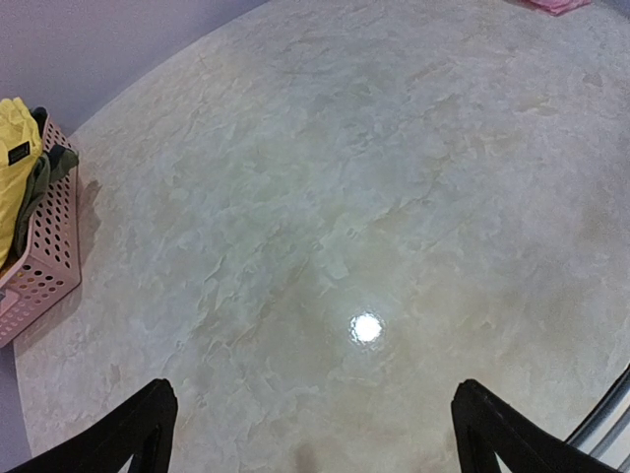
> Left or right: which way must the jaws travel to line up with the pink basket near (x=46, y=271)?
left
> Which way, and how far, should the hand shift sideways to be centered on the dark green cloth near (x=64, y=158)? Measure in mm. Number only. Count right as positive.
-291
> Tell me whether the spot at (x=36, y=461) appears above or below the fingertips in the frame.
below
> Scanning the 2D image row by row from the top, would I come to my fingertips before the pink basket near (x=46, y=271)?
no
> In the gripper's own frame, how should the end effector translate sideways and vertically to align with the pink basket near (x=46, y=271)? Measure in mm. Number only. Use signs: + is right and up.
[-269, -60]
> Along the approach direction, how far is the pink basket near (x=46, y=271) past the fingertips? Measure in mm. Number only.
158
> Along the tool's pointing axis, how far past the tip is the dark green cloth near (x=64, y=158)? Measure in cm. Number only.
25.5
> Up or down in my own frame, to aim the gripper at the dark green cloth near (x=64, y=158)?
up
